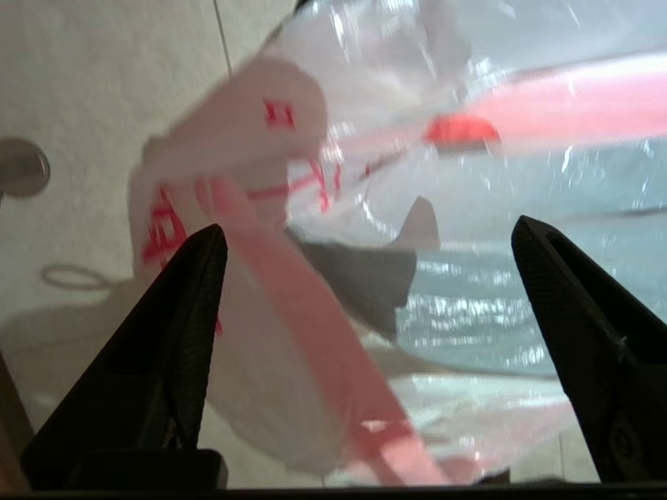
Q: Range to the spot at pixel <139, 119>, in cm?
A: 46.4 cm
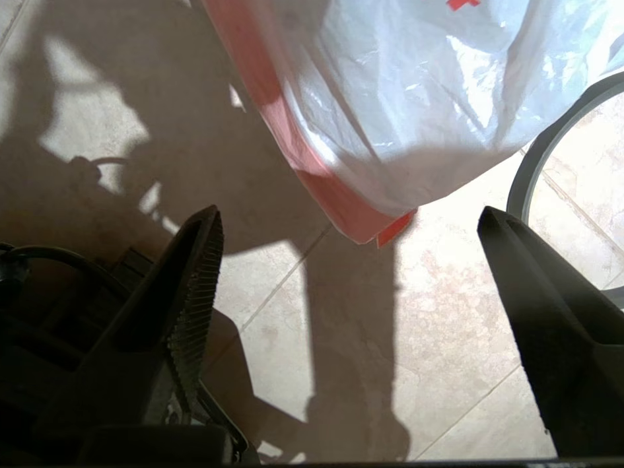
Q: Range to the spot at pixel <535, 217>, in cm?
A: 43.5 cm
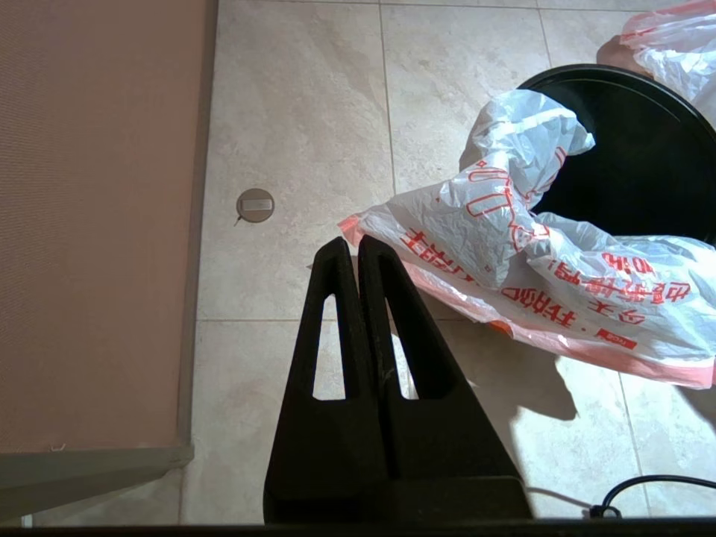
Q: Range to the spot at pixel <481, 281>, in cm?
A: 52.2 cm
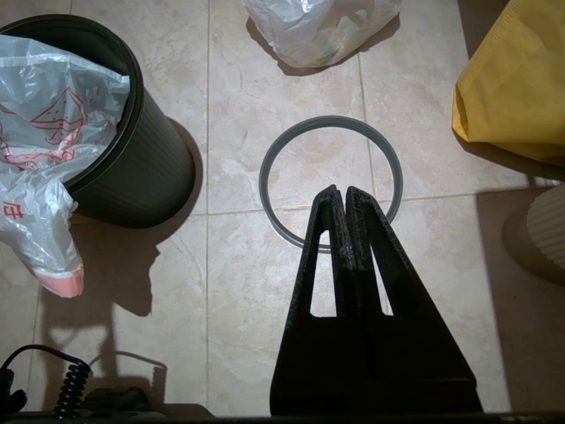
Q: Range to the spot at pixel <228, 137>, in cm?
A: 72.9 cm
